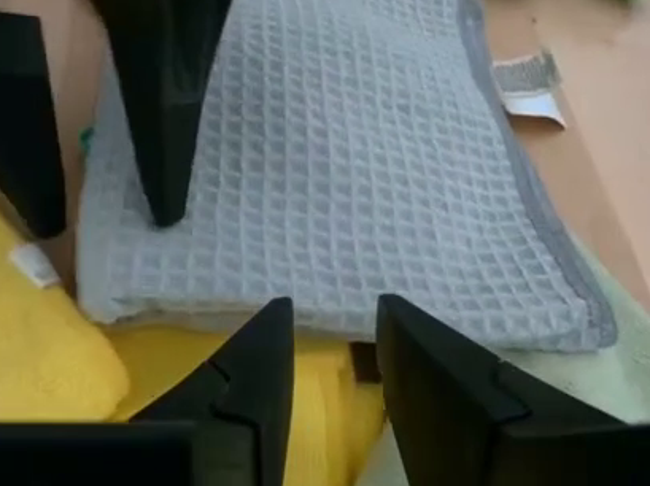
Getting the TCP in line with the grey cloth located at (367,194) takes 1.8 centimetres right and 0.5 centimetres up.
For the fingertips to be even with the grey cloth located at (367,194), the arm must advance 7.2 centimetres.
